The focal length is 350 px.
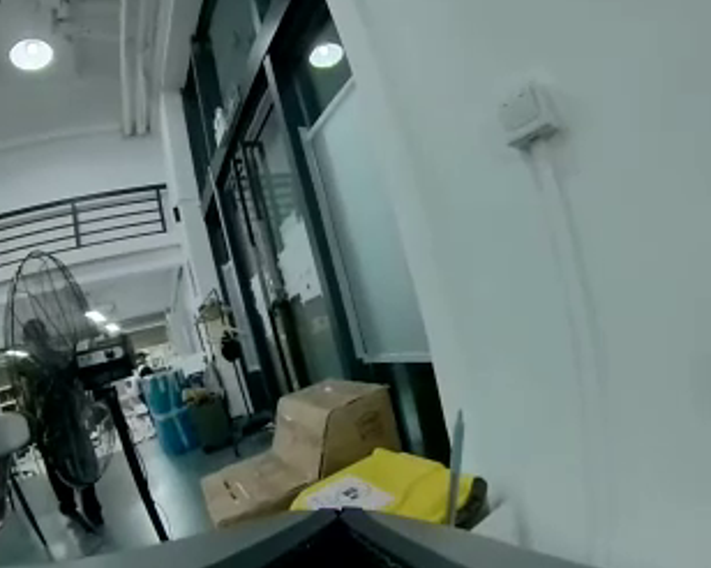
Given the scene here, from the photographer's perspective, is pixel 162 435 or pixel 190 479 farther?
pixel 162 435

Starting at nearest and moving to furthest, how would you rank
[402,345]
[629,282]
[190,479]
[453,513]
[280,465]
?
1. [629,282]
2. [453,513]
3. [280,465]
4. [402,345]
5. [190,479]

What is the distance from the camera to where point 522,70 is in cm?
52.6

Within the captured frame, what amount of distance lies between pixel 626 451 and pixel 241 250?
3018 millimetres

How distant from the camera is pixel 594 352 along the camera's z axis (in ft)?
1.624

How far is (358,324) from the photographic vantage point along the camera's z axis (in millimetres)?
1720

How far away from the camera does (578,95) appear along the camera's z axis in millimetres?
462

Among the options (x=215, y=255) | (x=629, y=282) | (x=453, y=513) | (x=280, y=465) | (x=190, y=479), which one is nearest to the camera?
(x=629, y=282)

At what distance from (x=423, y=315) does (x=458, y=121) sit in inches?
16.35

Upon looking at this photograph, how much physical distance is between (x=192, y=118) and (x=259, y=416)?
11.285 feet

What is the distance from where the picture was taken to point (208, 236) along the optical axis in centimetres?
381.1

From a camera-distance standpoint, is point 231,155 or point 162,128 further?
point 162,128

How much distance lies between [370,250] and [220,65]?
9.104ft

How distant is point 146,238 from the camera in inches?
167.54

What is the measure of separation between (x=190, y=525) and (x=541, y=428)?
6.780 ft

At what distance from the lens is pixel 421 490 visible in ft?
2.281

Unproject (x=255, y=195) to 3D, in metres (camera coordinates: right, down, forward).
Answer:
(-0.699, -0.637, 2.422)

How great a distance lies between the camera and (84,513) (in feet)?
5.884

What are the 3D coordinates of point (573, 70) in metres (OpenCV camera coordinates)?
(0.326, -0.335, 0.459)

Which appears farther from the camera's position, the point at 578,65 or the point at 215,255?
the point at 215,255

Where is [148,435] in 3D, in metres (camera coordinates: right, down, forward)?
(-2.786, 1.942, 3.950)

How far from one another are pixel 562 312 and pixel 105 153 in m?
5.615

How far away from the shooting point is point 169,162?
388.2cm
